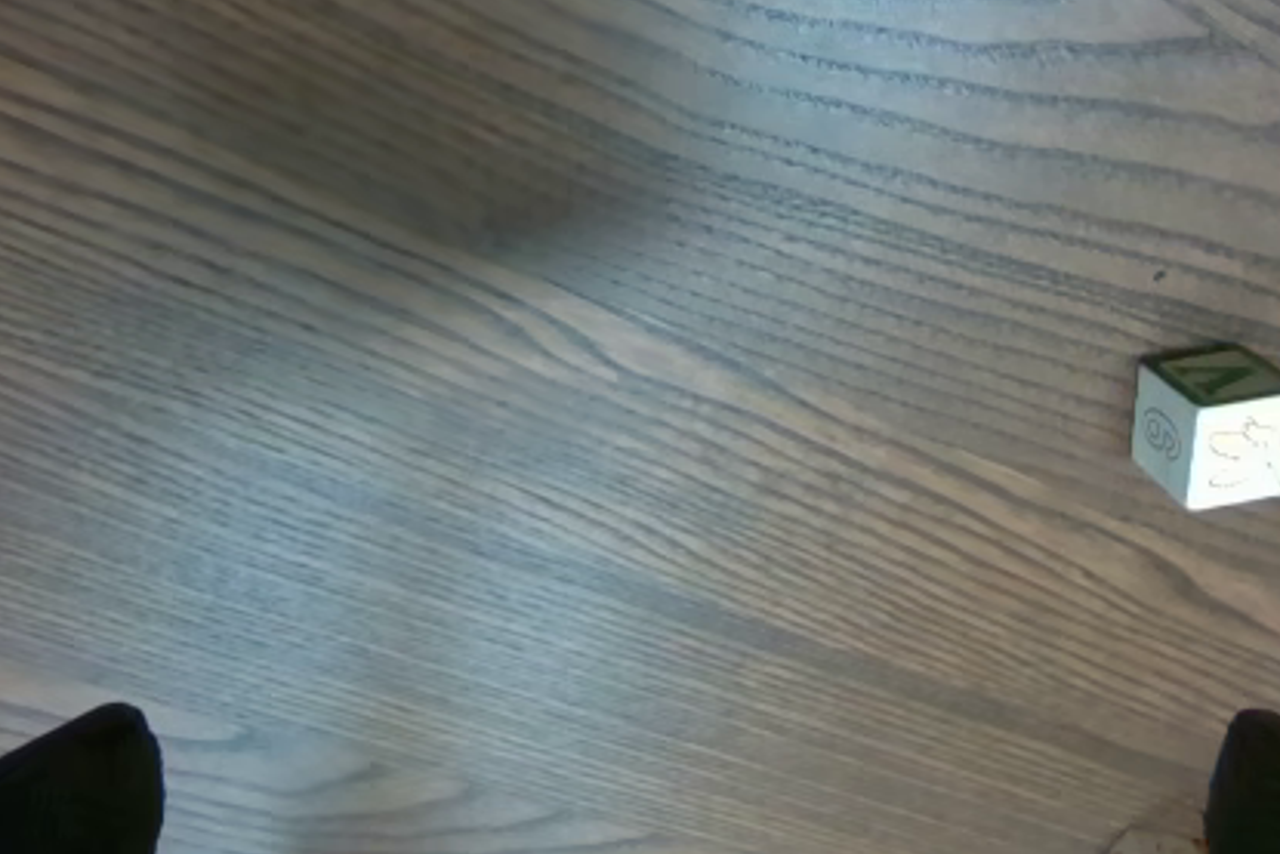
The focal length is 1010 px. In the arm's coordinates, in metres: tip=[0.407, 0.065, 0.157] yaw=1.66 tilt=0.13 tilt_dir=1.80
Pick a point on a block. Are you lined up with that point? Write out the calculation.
Block: pixel (1226, 408)
Where the gripper would land: (585, 263)
Error right in the image ≈ 0.155 m
Error up in the image ≈ -0.032 m
Image right, in the arm's axes = (cos(yaw), sin(yaw)) = (cos(1.66), sin(1.66)) = (-0.089, 0.996)
Image up, in the arm's axes = (-sin(yaw), cos(yaw)) = (-0.996, -0.089)
Move = error right × image right + error up × image up = 0.155 × (-0.089, 0.996) + (-0.032) × (-0.996, -0.089) = (0.018, 0.157) m
New position = tip + move = (0.407, 0.065) + (0.018, 0.157) = (0.425, 0.222) m
Distance to move = √(0.018² + 0.157²) = 0.158 m
Lined up (within 0.02 m)? 0.158 ≥ 0.02, so no
